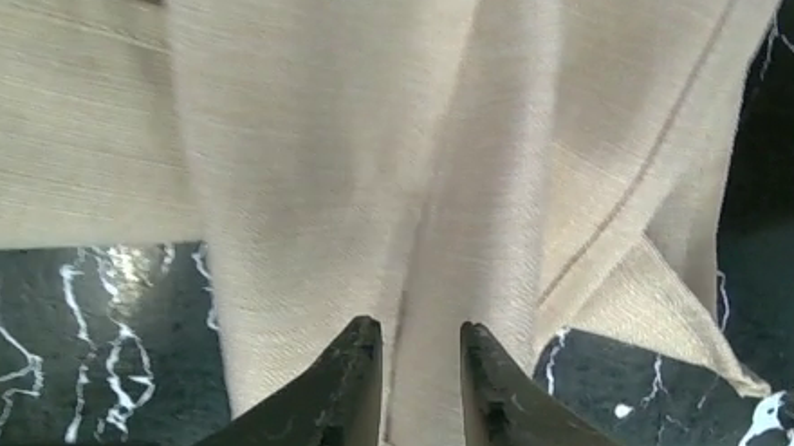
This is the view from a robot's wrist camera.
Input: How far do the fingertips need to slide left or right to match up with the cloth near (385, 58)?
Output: left by 0.3 in
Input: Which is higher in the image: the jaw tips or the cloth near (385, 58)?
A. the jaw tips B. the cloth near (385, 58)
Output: B
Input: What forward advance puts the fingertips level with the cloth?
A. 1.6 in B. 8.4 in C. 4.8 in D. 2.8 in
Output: A
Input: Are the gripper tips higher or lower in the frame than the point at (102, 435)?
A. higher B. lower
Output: A
